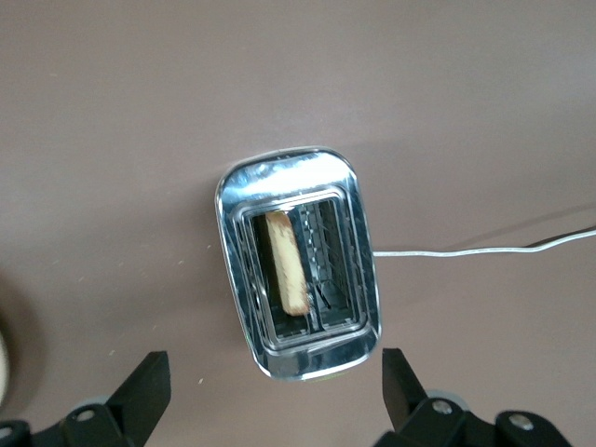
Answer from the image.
Can you tell how far the toaster is from the camera? Answer in a sentence. The toaster has a depth from the camera of 363 mm.
Say how far the surface at x=169, y=318 is from the surface at x=477, y=67. Answer in a sentence. The segment joining the surface at x=169, y=318 and the surface at x=477, y=67 has a length of 613 mm.
Who is nearer to the camera, the surface at x=443, y=178 or the bread? Answer in a sentence. Between the bread and the surface at x=443, y=178, the nearer to the camera turns out to be the bread.
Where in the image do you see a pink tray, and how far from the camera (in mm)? I can't answer that: there isn't a pink tray in the photo.
the surface at x=533, y=410 vs the surface at x=321, y=68, which is further away
Answer in a sentence. Looking at the surface at x=533, y=410 and the surface at x=321, y=68, the one further back is the surface at x=533, y=410.
